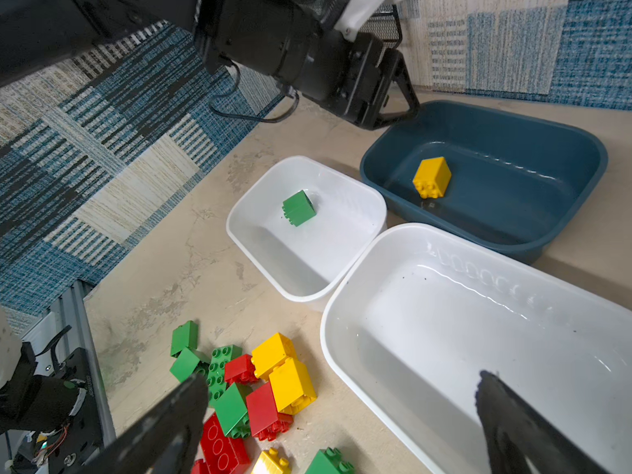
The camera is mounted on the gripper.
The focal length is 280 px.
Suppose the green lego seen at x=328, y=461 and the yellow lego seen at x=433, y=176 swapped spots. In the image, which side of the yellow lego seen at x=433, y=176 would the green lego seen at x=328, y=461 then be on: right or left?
right
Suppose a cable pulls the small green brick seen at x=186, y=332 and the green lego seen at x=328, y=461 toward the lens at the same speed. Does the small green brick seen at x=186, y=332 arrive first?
no
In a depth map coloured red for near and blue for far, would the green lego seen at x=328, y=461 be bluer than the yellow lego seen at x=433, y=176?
no
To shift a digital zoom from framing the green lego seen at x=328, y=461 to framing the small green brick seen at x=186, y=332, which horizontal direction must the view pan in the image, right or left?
left
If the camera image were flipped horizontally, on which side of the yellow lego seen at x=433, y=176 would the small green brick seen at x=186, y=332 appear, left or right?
right
